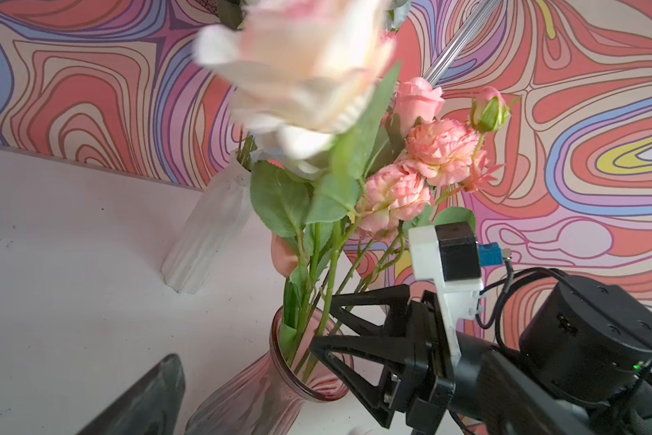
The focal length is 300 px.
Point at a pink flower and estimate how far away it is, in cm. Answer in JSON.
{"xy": [443, 140], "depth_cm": 24.9}
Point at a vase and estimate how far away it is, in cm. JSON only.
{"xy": [218, 217], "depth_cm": 44.9}
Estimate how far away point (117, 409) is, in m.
0.072
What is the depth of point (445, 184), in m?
0.259
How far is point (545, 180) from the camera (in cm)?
73.6
